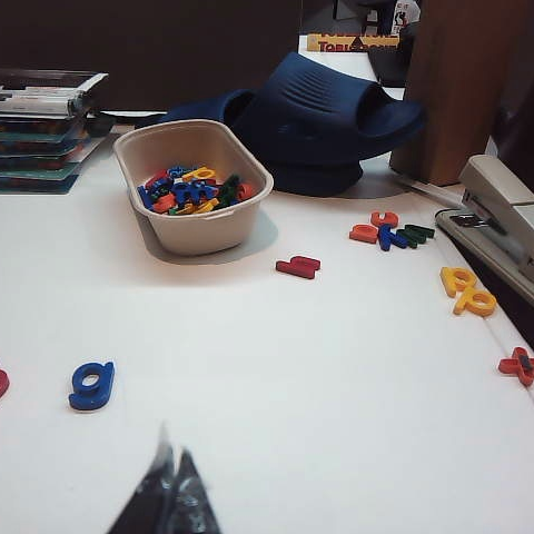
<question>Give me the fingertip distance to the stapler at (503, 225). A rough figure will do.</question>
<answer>37 cm</answer>
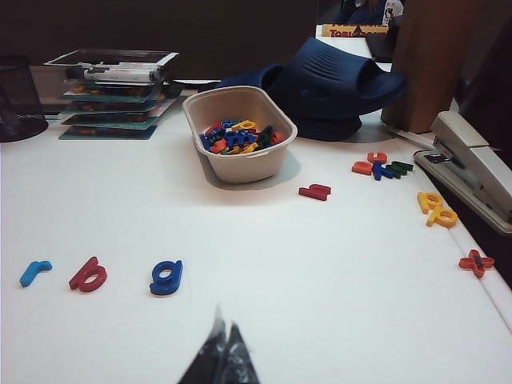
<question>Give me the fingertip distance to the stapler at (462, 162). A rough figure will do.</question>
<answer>37 cm</answer>
